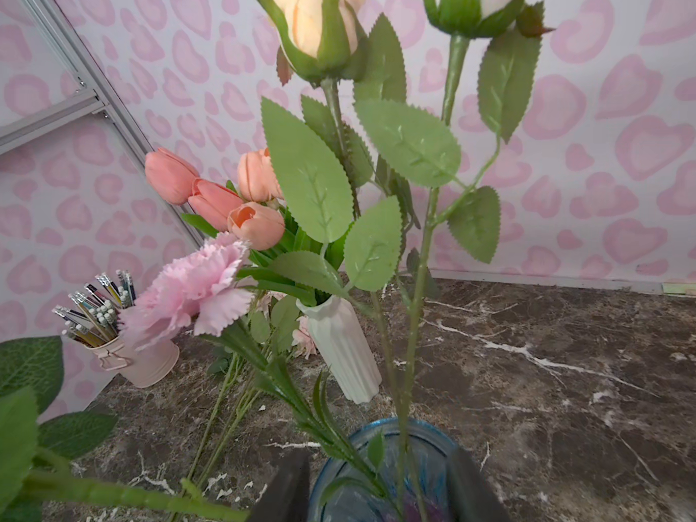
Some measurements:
width of the white vase seen at x=332, y=319 (cm) = 6
depth order the white vase seen at x=332, y=319 vs the pink carnation seen at x=192, y=289 - farther = white vase
the blue vase seen at x=345, y=510 depth from viewpoint (cm) = 20
range the white vase seen at x=332, y=319 to the blue vase seen at x=345, y=510 (cm) = 20
